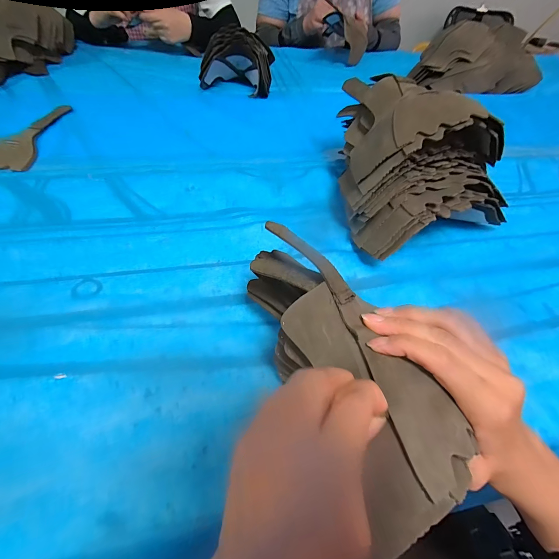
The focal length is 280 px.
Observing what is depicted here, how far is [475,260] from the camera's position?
0.368 m

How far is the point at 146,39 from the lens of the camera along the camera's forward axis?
84.4 cm

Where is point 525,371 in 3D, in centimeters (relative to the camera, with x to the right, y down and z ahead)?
(24.5, 9.1, 28.1)

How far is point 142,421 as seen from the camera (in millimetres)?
229

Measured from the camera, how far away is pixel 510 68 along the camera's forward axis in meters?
0.653

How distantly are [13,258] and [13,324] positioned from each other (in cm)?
9.5

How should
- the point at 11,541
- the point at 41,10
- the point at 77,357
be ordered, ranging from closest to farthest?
the point at 11,541 → the point at 77,357 → the point at 41,10

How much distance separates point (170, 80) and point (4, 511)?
2.522 feet

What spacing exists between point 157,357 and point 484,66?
2.939 ft

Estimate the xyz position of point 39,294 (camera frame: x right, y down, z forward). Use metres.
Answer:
(-0.244, 0.015, 0.287)

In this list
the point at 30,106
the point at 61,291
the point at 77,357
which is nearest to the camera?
the point at 77,357

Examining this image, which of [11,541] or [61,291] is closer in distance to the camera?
[11,541]

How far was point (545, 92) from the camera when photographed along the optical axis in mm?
692

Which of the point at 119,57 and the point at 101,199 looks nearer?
the point at 101,199

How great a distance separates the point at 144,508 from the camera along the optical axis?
198 millimetres

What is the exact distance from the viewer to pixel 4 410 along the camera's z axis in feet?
0.725

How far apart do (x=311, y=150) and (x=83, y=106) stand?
1.460 ft

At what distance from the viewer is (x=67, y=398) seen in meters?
0.231

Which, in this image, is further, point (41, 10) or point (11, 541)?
point (41, 10)

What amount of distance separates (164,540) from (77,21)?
1170 mm

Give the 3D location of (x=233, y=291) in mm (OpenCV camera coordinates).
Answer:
(-51, 14, 313)

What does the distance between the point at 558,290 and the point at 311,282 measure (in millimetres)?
341

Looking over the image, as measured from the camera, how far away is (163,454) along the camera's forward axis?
0.217 metres
